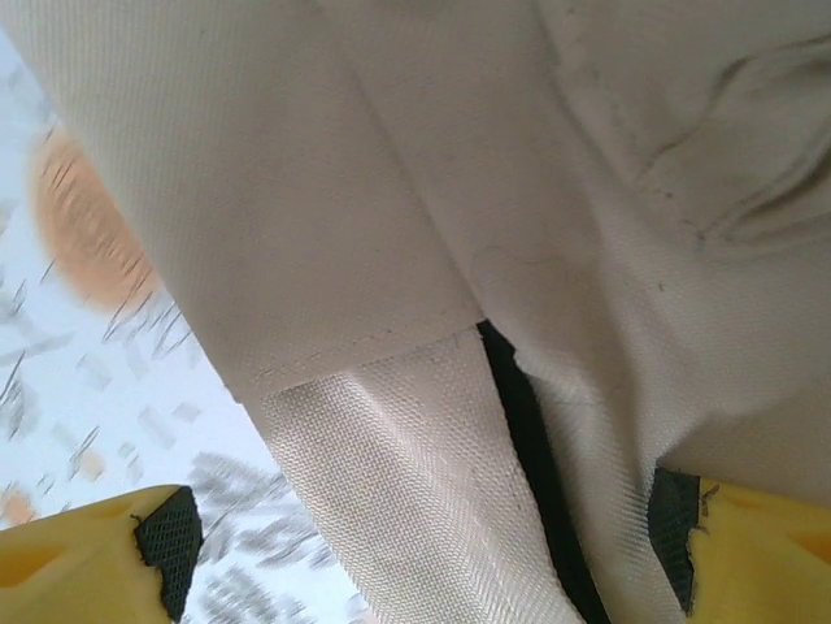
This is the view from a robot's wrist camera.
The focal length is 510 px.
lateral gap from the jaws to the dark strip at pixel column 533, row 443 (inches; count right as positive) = 0.9
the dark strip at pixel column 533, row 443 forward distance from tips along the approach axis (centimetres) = 1.4
